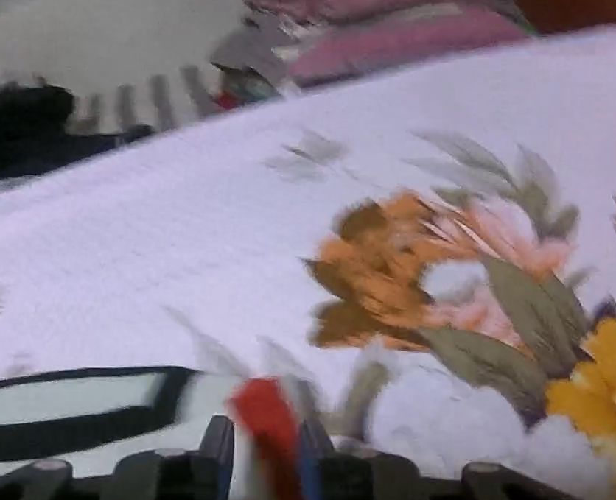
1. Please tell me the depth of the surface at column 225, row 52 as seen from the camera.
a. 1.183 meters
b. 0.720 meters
a.
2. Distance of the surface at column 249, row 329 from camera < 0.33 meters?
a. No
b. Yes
b.
